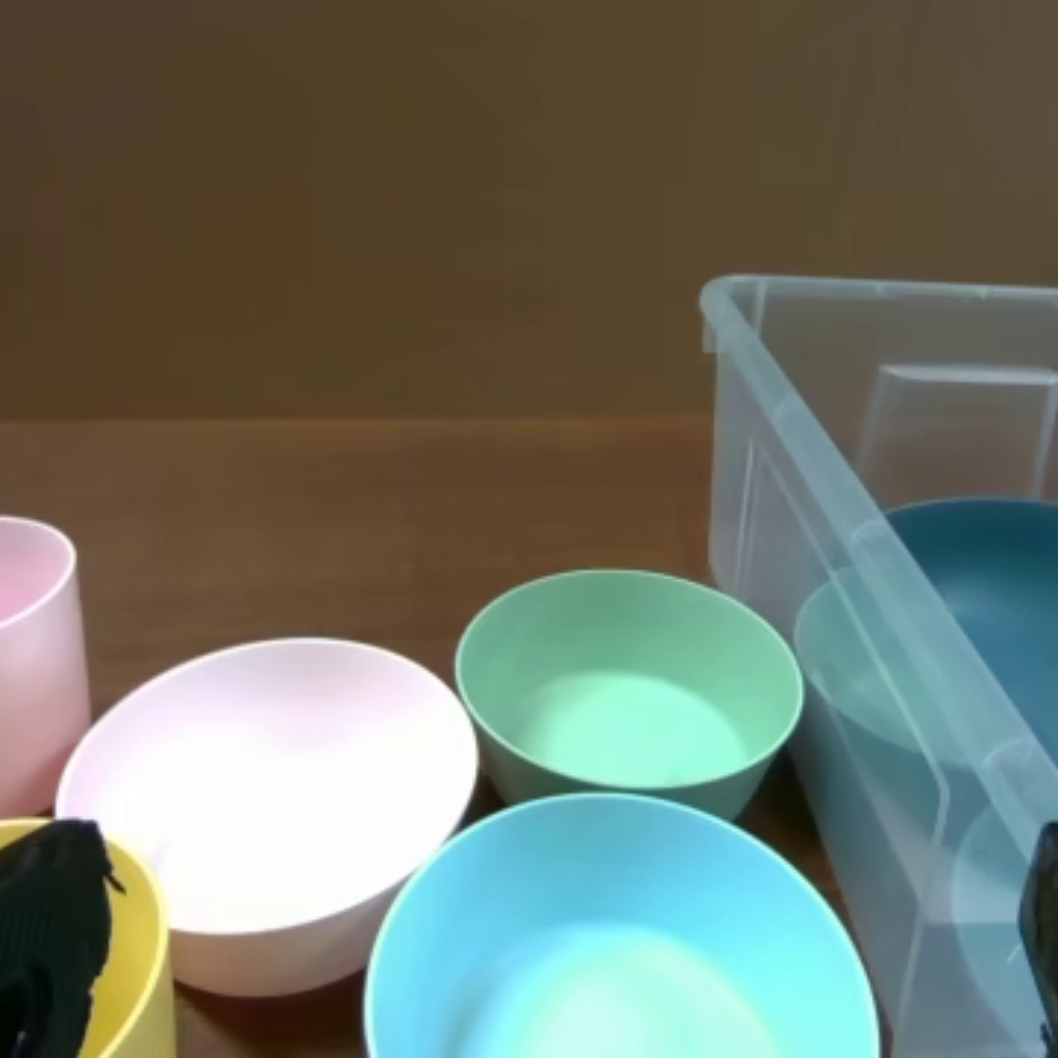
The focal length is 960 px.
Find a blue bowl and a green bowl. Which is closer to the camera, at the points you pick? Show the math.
Blue bowl: at (606, 930), depth ≈ 27.8 cm
Green bowl: at (633, 689), depth ≈ 38.3 cm
Comparison: 27.8 < 38.3
Closer: blue bowl
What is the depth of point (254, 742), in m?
0.329
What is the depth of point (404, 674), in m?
0.319
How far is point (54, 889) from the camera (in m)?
0.086
